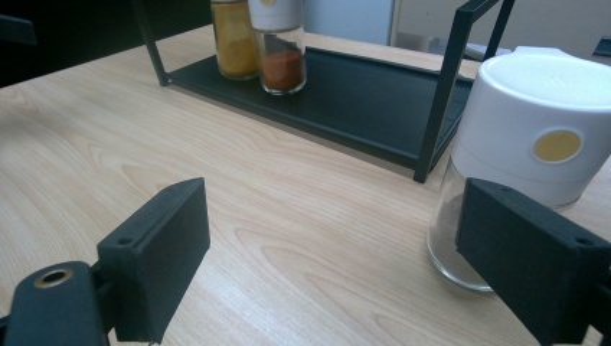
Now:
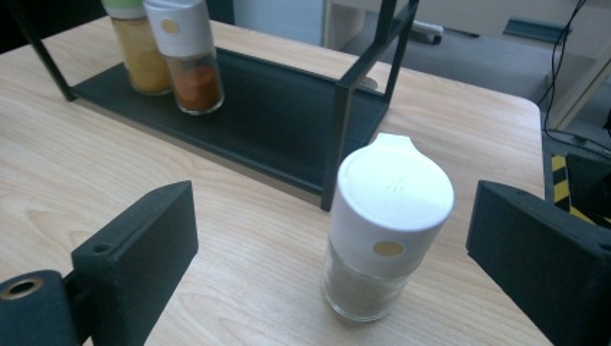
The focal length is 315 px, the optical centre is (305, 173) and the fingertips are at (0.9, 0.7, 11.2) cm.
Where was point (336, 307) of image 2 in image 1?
[446, 273]
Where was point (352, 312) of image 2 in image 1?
[467, 280]
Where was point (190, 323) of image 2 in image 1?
[274, 275]
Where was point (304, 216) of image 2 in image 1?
[396, 186]
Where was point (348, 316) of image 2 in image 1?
[461, 284]
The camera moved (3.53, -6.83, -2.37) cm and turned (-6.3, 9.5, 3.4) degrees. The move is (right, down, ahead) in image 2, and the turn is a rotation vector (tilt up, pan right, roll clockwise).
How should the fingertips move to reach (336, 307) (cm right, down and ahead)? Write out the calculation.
Match in image 1: (446, 273)
Lens distortion: small
Without the rotation = (446, 273) rotated by (6.3, -9.5, -3.4) degrees = (389, 225)
Disparity in y = 225 - 307 = -82 px
Pixels from centre = 225 - 173 = 52 px
Depth = (focal length * move down - pixels from centre * move ahead) / disparity = (315 * (-6.83) - 52 * (-2.37)) / (-82) = (-2151.45 - (-123.24)) / (-82) = -2028.21 / (-82) = 24.7 cm
Right of the camera ≈ 2.5 cm
Down from the camera ≈ 10.7 cm
From the fingertips = (right, down, depth) - fingertips = (2.5, 10.7, 24.7) - (0.9, 0.7, 11.2) = (1.6, 10.0, 13.5) cm
Between the fingers? no
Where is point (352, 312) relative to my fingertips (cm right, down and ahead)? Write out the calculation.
Match in image 1: (467, 280)
Lens distortion: small
Without the rotation = (467, 280) rotated by (6.3, -9.5, -3.4) degrees = (407, 230)
Disparity in y = 230 - 312 = -82 px
Pixels from centre = 230 - 173 = 57 px
Depth = (focal length * move down - pixels from centre * move ahead) / disparity = (315 * (-6.83) - 57 * (-2.37)) / (-82) = (-2151.45 - (-135.09)) / (-82) = -2016.36 / (-82) = 24.6 cm
Right of the camera = (x - centre x) * depth / focal length = (352 - 305) * 24.6 / 315 = 3.7 cm
Down from the camera = (y - centre y) * depth / focal length = (312 - 173) * 24.6 / 315 = 10.9 cm
From the fingertips = (right, down, depth) - fingertips = (3.7, 10.9, 24.6) - (0.9, 0.7, 11.2) = (2.8, 10.2, 13.4) cm
Between the fingers? no
